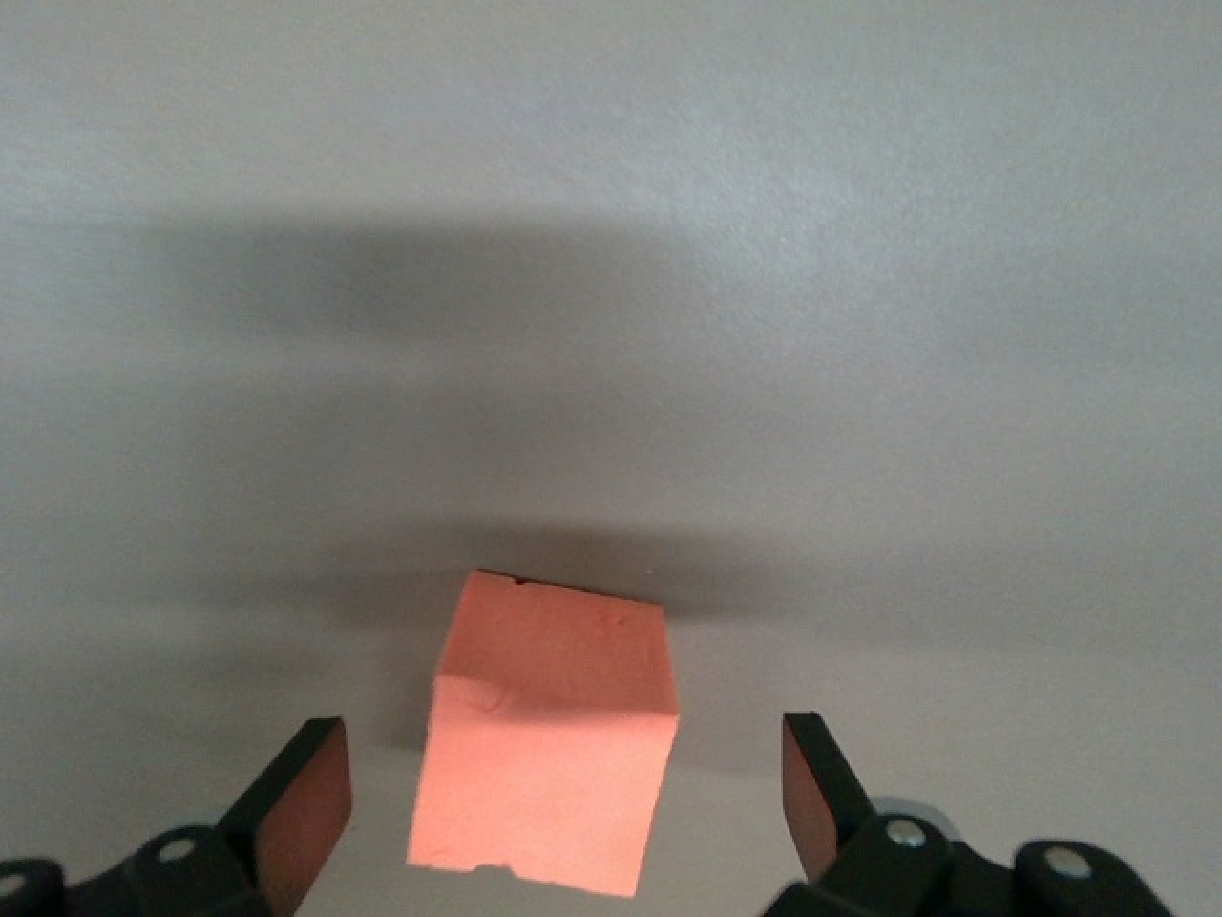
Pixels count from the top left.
Q1. Width across the orange block, please. Answer in mm. Answer in JSON.
A1. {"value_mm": 61}

Q2. Tell me the distance from the viewpoint to the orange block. Answer in mm. Answer in JSON.
A2. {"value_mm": 189}

